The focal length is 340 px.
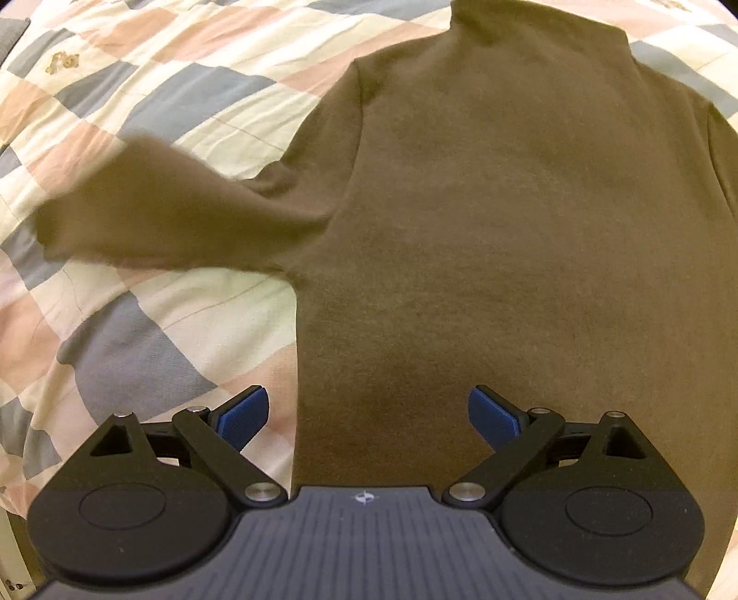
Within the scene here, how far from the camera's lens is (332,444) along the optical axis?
19.5 cm

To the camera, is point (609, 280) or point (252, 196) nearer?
point (609, 280)

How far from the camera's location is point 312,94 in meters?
0.256

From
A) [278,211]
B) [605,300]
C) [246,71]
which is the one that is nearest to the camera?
[605,300]

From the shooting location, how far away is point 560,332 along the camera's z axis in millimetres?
176

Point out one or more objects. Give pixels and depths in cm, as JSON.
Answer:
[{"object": "patchwork quilt", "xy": [162, 93], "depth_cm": 29.1}]

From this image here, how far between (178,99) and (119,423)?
0.370m

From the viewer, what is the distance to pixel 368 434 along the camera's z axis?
0.190m

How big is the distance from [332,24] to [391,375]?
0.348 meters

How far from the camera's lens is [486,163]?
19.9 cm

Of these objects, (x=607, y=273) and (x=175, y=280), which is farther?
(x=175, y=280)

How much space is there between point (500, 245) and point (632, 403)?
4.99 inches

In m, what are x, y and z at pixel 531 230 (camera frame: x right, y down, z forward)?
(0.096, -0.052, 0.188)

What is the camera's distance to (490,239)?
0.631 ft

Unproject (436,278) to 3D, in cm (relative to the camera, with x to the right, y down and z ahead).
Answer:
(3.7, -2.2, 19.5)

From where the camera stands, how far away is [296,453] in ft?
0.659

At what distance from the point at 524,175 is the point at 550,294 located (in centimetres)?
7.9

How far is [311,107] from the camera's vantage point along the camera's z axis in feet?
0.838
